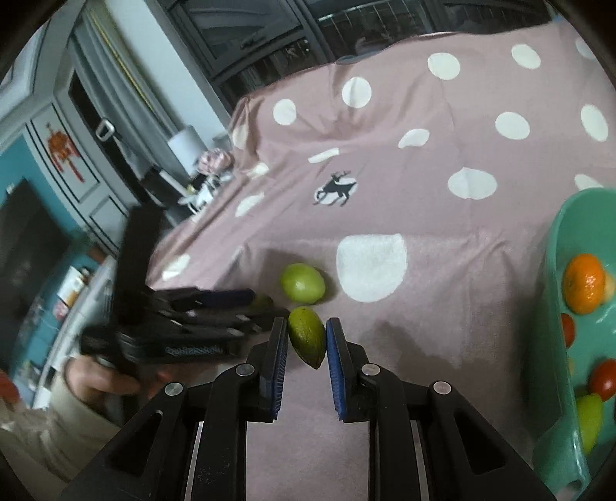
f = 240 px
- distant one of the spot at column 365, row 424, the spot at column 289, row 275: The spot at column 289, row 275
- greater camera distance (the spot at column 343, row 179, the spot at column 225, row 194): The spot at column 225, row 194
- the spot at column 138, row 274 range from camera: 124 mm
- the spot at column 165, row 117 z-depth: 1028 mm
